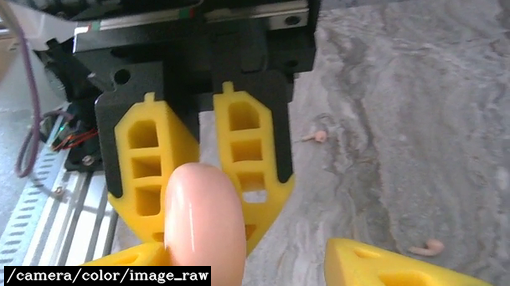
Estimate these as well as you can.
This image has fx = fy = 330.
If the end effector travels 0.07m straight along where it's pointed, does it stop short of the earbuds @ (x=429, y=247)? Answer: Yes.
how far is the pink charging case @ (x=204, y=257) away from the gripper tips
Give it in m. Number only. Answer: 0.016
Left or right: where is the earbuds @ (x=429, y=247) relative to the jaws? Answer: right
